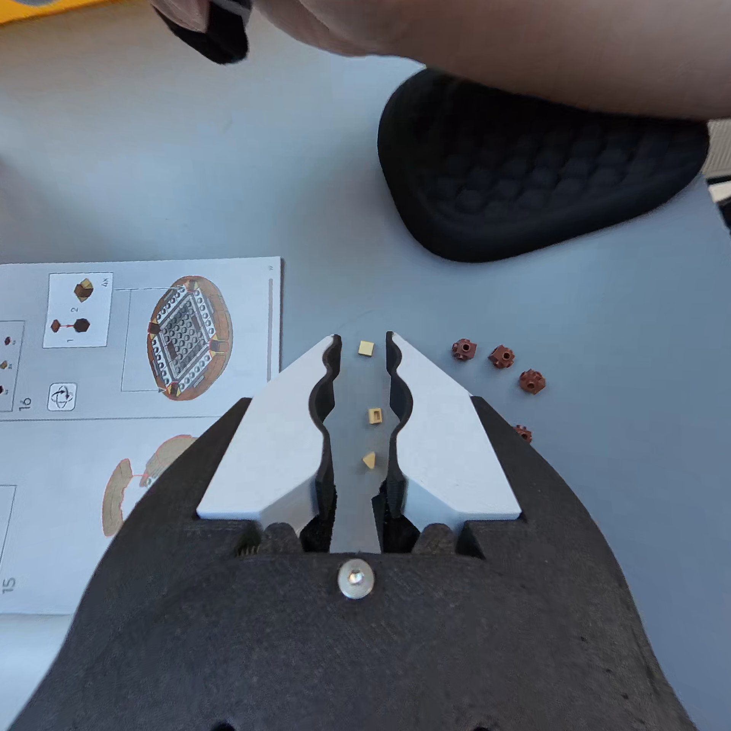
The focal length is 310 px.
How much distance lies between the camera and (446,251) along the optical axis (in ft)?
0.589

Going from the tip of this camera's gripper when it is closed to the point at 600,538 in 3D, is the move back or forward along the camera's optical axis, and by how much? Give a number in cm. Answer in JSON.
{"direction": "back", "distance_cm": 9.4}

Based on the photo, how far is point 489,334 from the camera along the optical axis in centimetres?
17.8

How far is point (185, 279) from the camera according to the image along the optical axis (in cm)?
18.6

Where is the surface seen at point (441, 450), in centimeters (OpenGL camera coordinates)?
(1.9, -2.1, -7.7)

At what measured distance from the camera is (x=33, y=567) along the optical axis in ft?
0.531

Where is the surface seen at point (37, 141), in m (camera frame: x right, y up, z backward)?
(-0.216, 0.147, -0.201)

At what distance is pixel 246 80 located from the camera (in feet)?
0.673

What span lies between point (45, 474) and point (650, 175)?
37.4cm

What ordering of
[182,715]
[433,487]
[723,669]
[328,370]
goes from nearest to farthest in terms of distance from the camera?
[182,715] < [433,487] < [328,370] < [723,669]

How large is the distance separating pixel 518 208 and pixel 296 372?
15.3cm

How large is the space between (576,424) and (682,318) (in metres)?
0.089

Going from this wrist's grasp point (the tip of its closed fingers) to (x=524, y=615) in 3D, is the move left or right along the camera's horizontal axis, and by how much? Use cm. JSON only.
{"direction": "right", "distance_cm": 2.4}

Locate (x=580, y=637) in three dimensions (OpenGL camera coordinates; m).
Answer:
(0.031, -0.039, -0.044)

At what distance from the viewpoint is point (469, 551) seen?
61 millimetres

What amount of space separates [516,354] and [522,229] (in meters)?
0.069

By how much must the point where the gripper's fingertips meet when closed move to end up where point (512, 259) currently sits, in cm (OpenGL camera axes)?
(8.9, 5.0, -3.2)

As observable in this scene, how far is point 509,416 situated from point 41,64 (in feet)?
1.261

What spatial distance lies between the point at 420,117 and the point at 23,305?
262 millimetres

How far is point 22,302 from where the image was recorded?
0.608 feet

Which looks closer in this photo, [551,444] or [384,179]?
[551,444]

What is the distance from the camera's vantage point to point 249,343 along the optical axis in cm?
18.0

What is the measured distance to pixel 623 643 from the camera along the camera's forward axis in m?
0.046

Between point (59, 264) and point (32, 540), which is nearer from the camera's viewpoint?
point (32, 540)

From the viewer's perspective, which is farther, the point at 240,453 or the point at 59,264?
the point at 59,264

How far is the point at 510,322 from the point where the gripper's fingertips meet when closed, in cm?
9.0

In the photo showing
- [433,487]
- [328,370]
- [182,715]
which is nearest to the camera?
[182,715]
